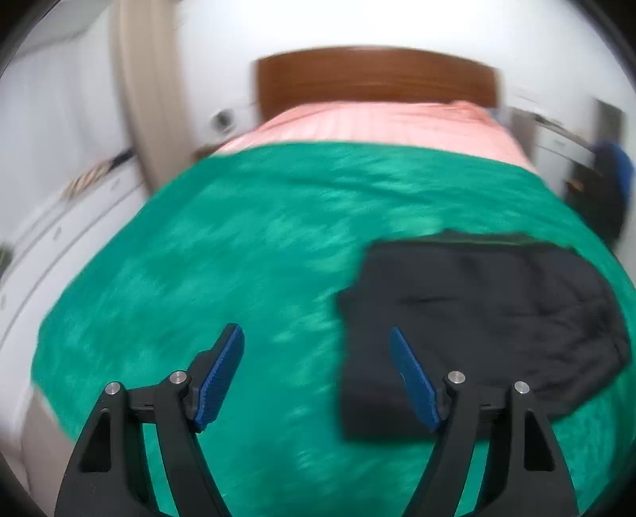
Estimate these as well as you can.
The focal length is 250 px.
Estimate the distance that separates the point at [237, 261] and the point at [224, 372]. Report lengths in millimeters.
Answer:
Roughly 313 mm.
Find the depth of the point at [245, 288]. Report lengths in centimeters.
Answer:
Roughly 33.9 cm.
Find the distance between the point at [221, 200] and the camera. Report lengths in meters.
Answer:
Roughly 0.547 m.
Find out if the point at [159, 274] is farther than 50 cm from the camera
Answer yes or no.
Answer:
No.
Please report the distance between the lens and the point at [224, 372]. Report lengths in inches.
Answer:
Roughly 3.4 in.
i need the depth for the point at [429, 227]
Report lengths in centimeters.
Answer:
Roughly 42.2 cm.
